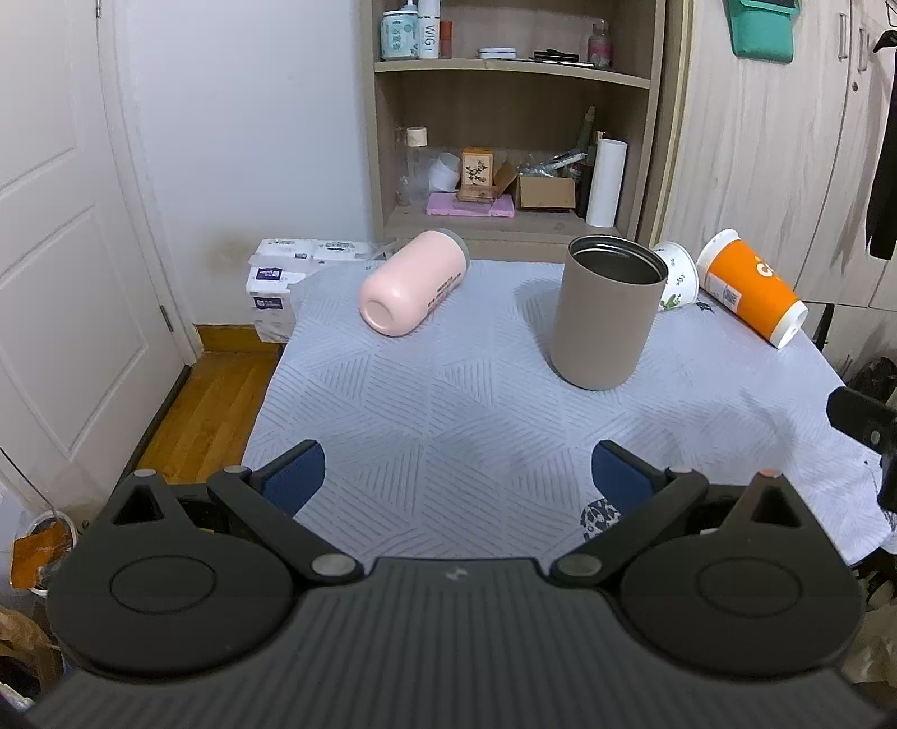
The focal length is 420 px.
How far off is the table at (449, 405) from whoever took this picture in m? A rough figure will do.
The table at (449, 405) sits about 0.31 m away.
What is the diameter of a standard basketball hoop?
18 inches (about 46 cm)
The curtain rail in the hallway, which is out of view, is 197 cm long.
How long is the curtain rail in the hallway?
The curtain rail in the hallway is 197 cm long.
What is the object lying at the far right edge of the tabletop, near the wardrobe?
It is an orange paper cup with white ends, lying on its side.
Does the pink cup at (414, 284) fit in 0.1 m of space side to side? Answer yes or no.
Yes
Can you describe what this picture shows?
A black two-fingered gripper reaches toward a cloth-covered table holding several cups, with a shelf unit, a wardrobe and a white door around it.
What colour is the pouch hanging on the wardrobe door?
Teal green
